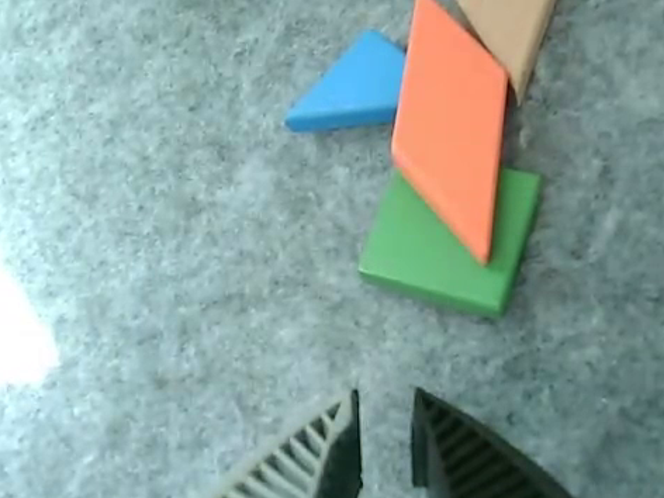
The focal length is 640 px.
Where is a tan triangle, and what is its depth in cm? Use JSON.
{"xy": [515, 9], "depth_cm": 15.1}
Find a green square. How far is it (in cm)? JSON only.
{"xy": [425, 252], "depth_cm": 14.3}
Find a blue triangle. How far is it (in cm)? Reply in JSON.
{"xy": [345, 87], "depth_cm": 15.4}
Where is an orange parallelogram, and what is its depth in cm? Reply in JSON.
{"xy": [450, 118], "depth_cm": 14.7}
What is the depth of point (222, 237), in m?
0.154
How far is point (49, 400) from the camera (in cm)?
15.7
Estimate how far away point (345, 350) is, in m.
0.148
